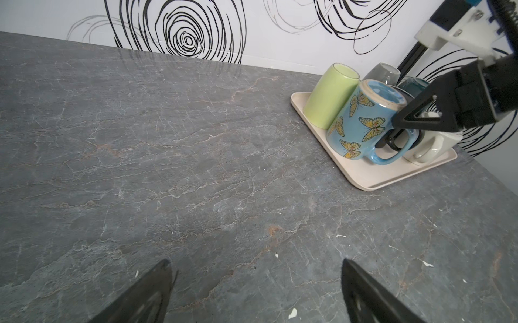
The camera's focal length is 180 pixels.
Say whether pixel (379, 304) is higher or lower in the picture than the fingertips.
Lower.
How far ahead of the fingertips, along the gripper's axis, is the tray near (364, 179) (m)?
Approx. 0.225 m.
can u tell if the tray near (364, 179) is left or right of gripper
Right.
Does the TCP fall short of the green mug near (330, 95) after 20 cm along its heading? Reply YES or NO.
YES.
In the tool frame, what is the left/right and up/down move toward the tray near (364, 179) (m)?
Right: 0.199 m / down: 0.089 m.
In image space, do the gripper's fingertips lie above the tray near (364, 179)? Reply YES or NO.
NO.
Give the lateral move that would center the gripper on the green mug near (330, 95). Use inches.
Right: 5.7 in.
